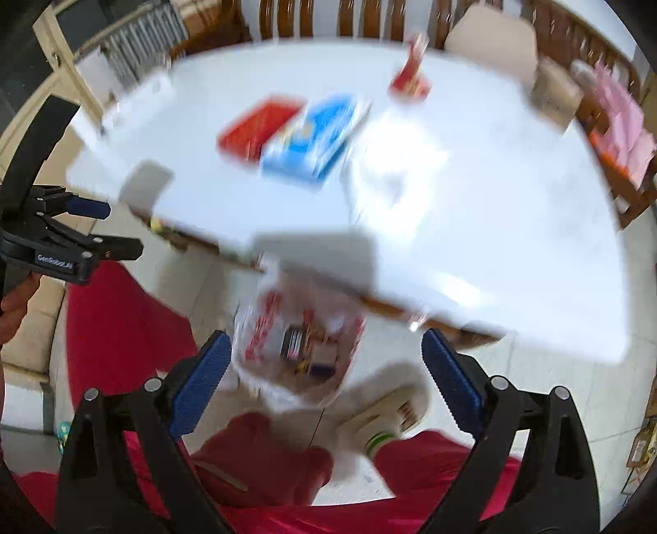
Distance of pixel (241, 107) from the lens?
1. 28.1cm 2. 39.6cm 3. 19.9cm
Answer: 1.
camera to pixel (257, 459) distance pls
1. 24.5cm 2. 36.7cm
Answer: 2.
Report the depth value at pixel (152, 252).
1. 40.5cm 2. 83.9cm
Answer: 2.
